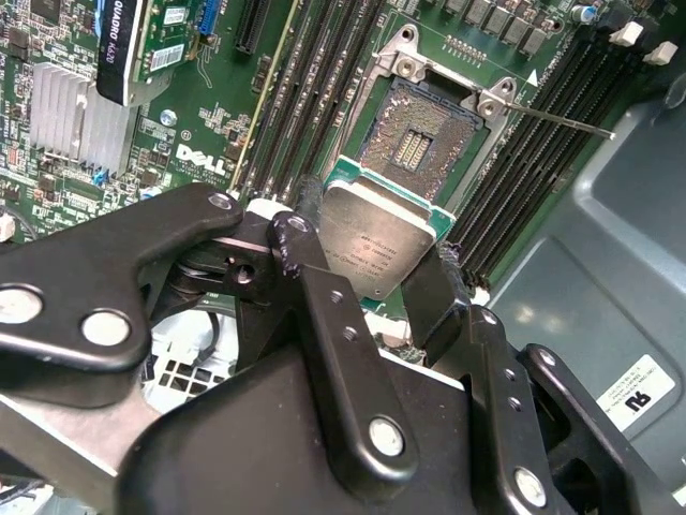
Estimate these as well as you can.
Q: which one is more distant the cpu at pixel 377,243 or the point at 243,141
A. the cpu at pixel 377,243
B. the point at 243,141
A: B
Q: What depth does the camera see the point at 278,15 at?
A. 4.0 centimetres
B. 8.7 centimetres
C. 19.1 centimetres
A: C
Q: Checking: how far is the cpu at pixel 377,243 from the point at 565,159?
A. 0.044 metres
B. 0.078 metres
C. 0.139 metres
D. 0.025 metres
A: C
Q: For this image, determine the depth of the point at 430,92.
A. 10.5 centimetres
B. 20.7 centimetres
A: B
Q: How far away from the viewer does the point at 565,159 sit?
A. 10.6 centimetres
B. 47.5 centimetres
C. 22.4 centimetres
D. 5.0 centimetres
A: C
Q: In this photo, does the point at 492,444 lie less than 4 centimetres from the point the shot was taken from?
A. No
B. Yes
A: A
